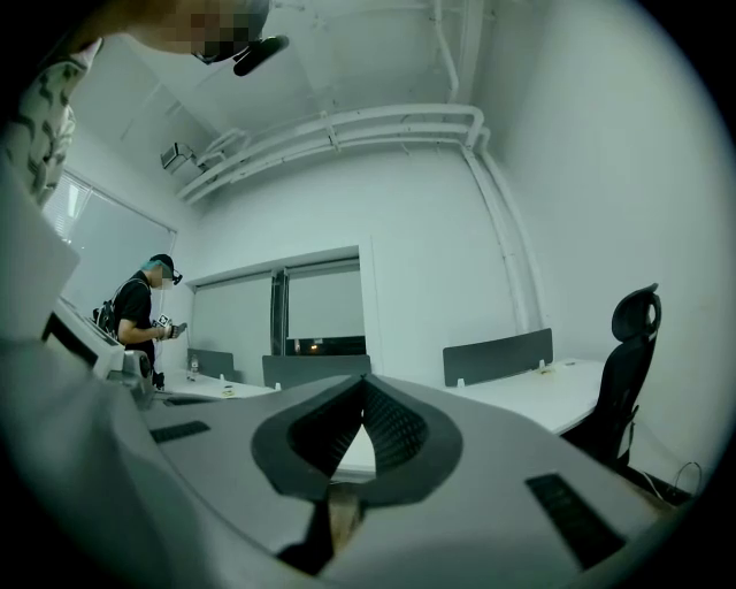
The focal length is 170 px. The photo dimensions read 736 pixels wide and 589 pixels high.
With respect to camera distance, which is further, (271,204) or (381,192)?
(271,204)

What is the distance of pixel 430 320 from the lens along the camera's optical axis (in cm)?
111.0

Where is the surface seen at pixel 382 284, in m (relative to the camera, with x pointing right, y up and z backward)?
(0.122, 0.053, -1.203)

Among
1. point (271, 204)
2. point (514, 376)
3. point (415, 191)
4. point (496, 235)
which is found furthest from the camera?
point (271, 204)

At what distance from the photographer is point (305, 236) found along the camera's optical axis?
1.378m

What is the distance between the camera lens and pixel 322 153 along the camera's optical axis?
158.9 cm

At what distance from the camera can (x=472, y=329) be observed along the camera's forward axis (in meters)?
1.055

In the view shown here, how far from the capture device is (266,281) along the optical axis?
1.517 m

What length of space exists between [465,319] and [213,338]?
2.368 m

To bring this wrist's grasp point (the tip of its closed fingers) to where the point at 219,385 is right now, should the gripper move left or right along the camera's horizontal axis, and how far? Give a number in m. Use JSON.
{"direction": "left", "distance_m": 1.149}

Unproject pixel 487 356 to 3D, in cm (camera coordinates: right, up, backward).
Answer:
(73.2, -38.2, -88.5)

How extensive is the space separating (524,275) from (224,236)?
2825 mm

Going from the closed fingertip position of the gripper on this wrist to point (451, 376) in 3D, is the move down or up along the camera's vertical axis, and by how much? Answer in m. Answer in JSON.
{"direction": "down", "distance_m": 0.443}

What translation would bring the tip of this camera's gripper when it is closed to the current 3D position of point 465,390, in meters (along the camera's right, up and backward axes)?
(0.573, -0.502, -0.721)

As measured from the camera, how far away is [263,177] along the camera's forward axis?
166.1 centimetres

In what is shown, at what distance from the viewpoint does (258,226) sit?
149.9cm

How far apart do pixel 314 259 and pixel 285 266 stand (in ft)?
0.977

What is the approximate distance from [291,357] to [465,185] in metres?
1.962

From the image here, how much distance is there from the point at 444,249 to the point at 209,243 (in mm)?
2434

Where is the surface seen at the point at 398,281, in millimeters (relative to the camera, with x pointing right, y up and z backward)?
(234, 77, -1192)

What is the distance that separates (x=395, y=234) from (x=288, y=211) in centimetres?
102.1

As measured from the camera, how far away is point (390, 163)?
4.663 feet

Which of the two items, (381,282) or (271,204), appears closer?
(381,282)

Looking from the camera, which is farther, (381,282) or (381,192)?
(381,192)

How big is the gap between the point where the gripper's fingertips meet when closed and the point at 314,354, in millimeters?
1367

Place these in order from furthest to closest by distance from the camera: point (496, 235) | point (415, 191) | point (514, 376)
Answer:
point (415, 191) → point (496, 235) → point (514, 376)

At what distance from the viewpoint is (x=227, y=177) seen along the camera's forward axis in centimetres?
141.4
